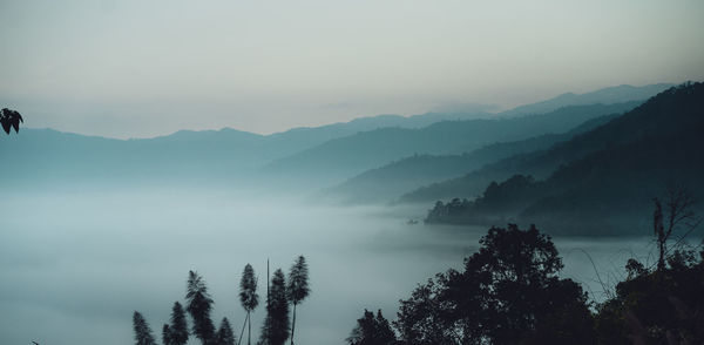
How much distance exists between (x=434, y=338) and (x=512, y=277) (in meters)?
6.55

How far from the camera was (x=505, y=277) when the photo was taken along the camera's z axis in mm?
29000

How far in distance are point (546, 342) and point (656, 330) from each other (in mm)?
6864

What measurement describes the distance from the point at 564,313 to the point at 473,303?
986cm

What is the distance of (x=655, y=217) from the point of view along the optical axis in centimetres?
1586

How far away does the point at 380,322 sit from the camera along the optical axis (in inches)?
1181

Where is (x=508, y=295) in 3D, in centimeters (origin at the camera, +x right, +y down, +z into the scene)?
(991, 776, 2733)

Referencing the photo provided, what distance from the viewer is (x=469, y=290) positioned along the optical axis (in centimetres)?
2812

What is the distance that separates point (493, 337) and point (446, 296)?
12.4 feet

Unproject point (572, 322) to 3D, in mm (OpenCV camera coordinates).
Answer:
(9006, 6124, 17688)

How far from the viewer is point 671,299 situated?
18.7ft

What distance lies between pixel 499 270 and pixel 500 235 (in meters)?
2.38

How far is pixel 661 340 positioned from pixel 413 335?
20083mm

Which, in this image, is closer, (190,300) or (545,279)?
(545,279)

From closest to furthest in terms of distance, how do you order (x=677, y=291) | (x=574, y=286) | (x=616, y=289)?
(x=677, y=291)
(x=616, y=289)
(x=574, y=286)

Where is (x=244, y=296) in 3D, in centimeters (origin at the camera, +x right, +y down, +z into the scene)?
(-1310, 1510, 5272)

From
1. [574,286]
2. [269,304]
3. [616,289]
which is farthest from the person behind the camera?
[269,304]

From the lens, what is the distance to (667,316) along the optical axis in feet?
48.7

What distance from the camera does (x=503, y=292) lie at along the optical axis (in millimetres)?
27469

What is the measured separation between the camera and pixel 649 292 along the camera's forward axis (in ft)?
52.9

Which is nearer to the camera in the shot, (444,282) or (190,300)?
(444,282)

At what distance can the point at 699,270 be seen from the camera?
16984 mm

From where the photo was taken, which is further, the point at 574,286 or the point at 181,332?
the point at 181,332
